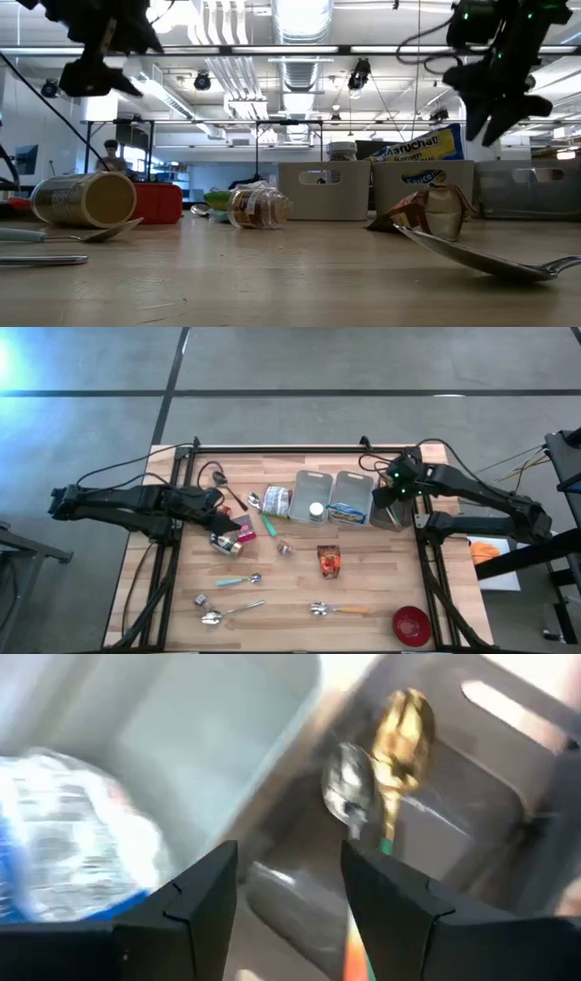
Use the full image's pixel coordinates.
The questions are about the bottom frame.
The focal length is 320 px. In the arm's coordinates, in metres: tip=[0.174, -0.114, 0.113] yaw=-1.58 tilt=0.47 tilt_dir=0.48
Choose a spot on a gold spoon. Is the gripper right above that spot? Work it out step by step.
Gold spoon: at (402, 734)
Going straight down, the gripper lands at: (320, 838)
Error right in the image: about 0.050 m
Error up in the image: about 0.064 m
Image right, in the arm's axes = (cos(yaw), sin(yaw)) = (cos(-1.58), sin(-1.58)) = (-0.009, -1.000)
Image up, in the arm's axes = (-sin(yaw), cos(yaw)) = (1.000, -0.009)
Move = error right * image right + error up * image up = 0.050 * (-0.009, -1.000) + 0.064 * (1.000, -0.009) = (0.064, -0.051) m
Goal = tip + move = (0.174, -0.114) + (0.064, -0.051) = (0.238, -0.165) m
Distance to move = sqrt(0.064^2 + (-0.051)^2) = 0.082 m
Lined up (within 0.02 m)? 0.082 >= 0.02, so no
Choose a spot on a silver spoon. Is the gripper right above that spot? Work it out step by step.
Silver spoon: at (348, 790)
Going straight down, the gripper lands at: (320, 838)
Error right in the image: about 0.019 m
Error up in the image: about 0.032 m
Image right, in the arm's axes = (cos(yaw), sin(yaw)) = (cos(-1.58), sin(-1.58)) = (-0.009, -1.000)
Image up, in the arm's axes = (-sin(yaw), cos(yaw)) = (1.000, -0.009)
Move = error right * image right + error up * image up = 0.019 * (-0.009, -1.000) + 0.032 * (1.000, -0.009) = (0.032, -0.019) m
Goal = tip + move = (0.174, -0.114) + (0.032, -0.019) = (0.206, -0.133) m
Distance to move = sqrt(0.032^2 + (-0.019)^2) = 0.037 m
Lined up (within 0.02 m)? 0.037 >= 0.02, so no
